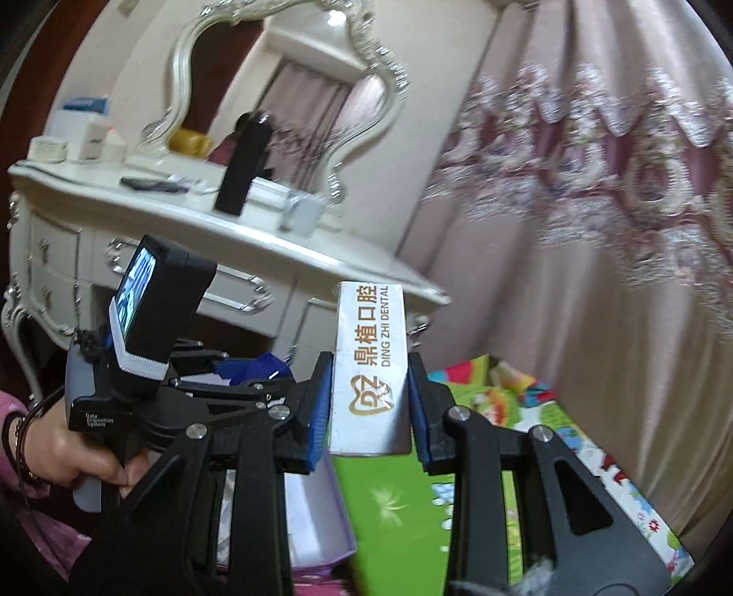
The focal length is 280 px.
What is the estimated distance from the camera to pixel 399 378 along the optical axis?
107 mm

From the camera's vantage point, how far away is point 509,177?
2.352ft

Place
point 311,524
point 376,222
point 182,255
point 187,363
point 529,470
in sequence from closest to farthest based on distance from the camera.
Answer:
point 529,470 → point 182,255 → point 187,363 → point 311,524 → point 376,222

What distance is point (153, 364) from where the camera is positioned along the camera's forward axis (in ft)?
0.319

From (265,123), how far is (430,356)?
75.8 cm

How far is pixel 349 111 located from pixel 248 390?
3.505m

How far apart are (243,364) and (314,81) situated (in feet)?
13.276

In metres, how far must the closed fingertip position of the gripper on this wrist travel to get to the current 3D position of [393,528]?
0.268

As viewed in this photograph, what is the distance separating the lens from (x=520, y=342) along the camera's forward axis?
0.663 metres

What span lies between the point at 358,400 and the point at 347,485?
26.2 centimetres

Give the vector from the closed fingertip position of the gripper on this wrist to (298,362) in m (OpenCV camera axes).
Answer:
(-0.157, 0.126, 0.456)

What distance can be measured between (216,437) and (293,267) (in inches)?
18.07

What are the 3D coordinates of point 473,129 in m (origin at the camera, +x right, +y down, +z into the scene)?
(0.380, -0.579, 0.867)

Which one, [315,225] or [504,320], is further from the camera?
[504,320]

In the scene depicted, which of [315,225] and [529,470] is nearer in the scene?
[529,470]

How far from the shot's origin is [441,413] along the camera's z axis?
0.268ft

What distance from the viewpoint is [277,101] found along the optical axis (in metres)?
2.935

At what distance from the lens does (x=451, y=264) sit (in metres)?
0.808

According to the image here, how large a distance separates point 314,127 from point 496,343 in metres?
3.581

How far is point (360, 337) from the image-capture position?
11.8 centimetres

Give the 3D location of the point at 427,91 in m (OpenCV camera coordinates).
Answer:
(0.220, -0.744, 0.868)

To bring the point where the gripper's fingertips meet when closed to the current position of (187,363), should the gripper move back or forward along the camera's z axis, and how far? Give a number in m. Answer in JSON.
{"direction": "forward", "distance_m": 0.044}

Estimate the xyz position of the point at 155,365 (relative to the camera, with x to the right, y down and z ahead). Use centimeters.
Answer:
(-9.8, 3.5, 9.8)

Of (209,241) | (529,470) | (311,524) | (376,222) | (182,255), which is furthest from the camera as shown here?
(376,222)

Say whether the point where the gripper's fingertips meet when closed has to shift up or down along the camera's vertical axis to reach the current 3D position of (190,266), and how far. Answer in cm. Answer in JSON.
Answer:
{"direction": "up", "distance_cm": 4.6}

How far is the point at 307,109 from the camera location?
3.141 m

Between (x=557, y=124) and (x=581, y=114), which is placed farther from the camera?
(x=557, y=124)
